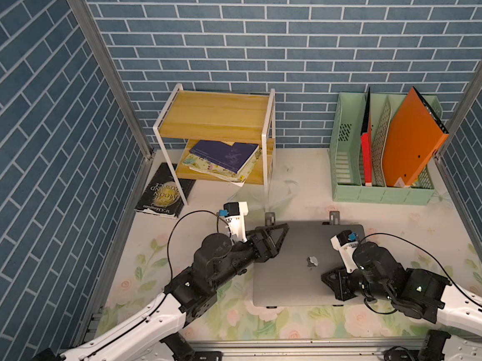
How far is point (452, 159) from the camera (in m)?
1.206
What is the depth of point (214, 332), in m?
0.808
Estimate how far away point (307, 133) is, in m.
1.202
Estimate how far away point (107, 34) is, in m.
0.911
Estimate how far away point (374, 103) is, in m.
1.045
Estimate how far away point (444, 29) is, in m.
0.906
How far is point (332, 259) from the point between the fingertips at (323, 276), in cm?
9.3
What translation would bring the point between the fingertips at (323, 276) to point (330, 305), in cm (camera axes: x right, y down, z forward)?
3.1, 10.5, 7.5
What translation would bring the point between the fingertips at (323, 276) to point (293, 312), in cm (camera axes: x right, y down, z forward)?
-7.2, 12.0, 6.8
